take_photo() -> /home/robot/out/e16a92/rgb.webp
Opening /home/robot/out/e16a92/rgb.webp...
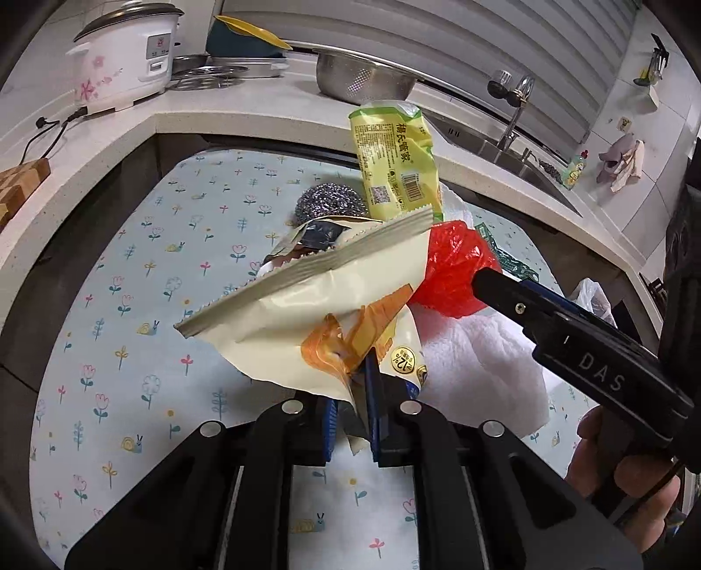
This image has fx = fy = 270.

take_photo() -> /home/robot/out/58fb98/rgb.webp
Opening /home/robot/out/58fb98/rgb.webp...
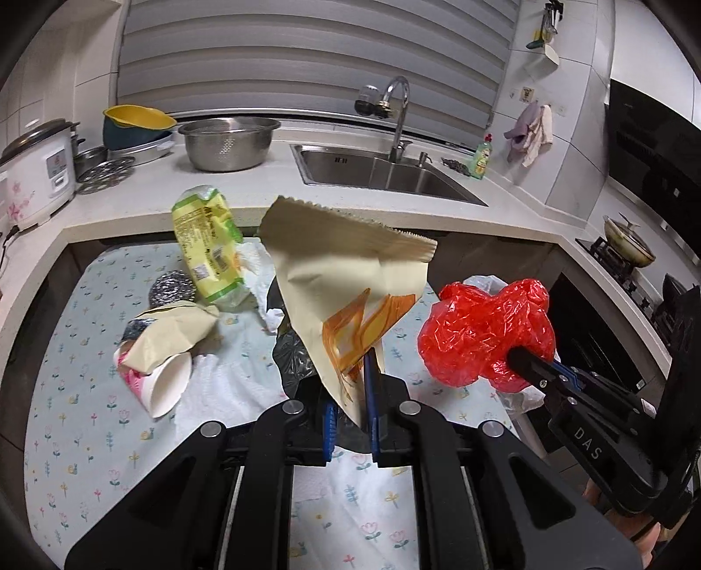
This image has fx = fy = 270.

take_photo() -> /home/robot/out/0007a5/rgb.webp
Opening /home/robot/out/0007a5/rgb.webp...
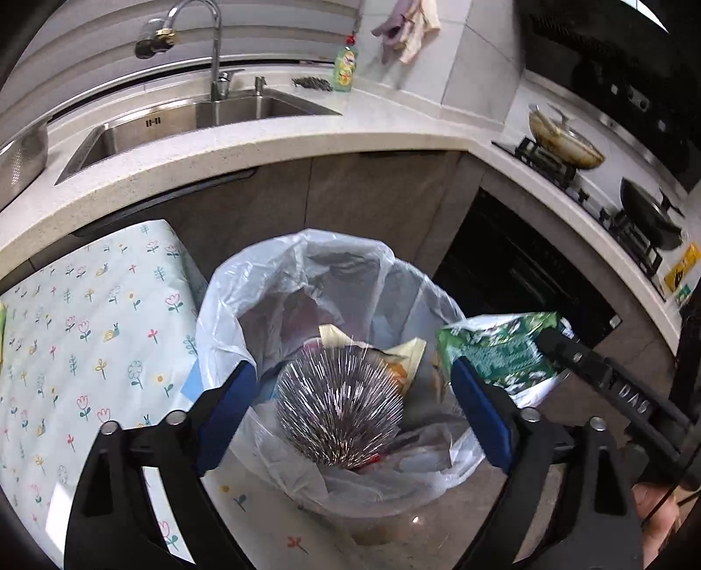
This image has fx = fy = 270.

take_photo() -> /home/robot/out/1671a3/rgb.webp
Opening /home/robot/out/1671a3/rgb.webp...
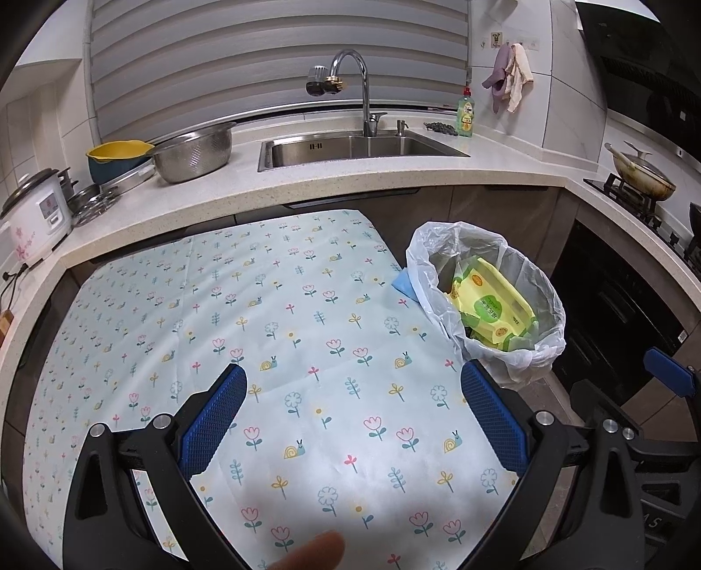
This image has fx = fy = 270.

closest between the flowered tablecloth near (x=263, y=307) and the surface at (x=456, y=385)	surface at (x=456, y=385)
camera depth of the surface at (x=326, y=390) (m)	0.24
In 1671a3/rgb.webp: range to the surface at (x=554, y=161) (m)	0.75
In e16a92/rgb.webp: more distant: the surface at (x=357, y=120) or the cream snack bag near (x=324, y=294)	surface at (x=357, y=120)
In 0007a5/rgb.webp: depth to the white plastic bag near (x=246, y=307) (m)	0.19
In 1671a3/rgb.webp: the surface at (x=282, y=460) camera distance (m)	0.19
